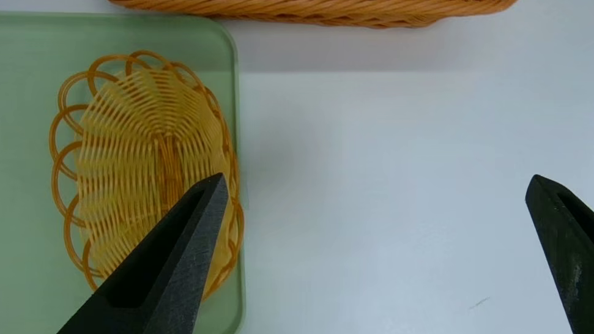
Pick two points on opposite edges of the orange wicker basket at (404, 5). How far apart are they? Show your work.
Physical size ≈ 25.8 cm
Opposite edges: (120, 5), (510, 5)
Apparent size = 510 − 120 = 390 px
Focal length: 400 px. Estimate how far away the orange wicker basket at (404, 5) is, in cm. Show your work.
Distance from the camera = focal length × physical size ÷ apparent size = 400 × 25.8 ÷ 390 = 26.5 cm
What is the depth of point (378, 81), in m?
0.344
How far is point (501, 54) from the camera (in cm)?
36.0
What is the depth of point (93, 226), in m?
0.271
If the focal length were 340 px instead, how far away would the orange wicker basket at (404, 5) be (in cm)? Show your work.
Distance from the camera = focal length × physical size ÷ apparent size = 340 × 25.8 ÷ 390 = 22.5 cm
